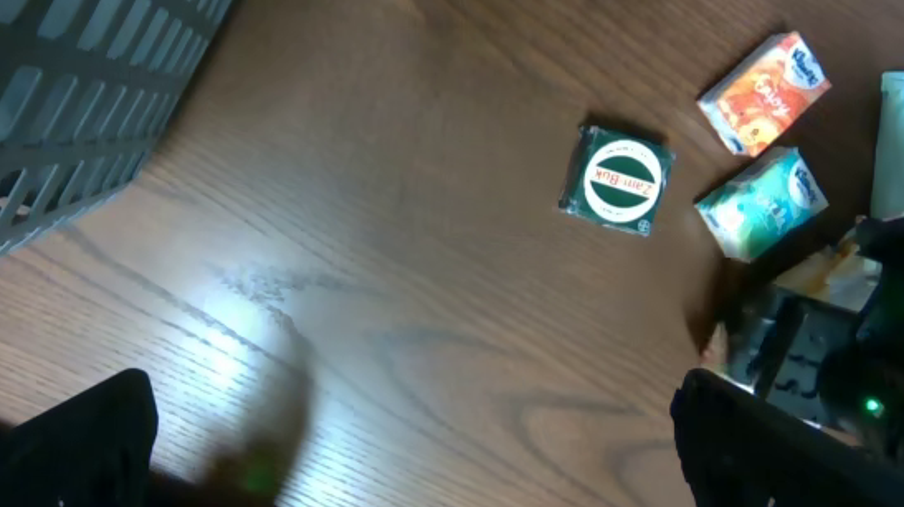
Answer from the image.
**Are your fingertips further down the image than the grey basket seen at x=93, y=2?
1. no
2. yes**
2. yes

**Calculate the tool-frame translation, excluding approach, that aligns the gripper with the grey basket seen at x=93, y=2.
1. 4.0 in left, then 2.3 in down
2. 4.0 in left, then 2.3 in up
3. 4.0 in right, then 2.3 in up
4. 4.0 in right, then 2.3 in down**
2. 4.0 in left, then 2.3 in up

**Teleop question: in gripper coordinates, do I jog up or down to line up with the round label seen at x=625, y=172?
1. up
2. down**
2. down

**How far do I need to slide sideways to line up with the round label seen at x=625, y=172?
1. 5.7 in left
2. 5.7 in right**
2. 5.7 in right

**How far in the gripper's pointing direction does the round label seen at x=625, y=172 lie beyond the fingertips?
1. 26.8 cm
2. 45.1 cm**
1. 26.8 cm

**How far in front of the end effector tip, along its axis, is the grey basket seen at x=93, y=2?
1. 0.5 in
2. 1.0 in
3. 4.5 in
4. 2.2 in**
3. 4.5 in

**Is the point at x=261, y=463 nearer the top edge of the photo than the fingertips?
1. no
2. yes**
1. no

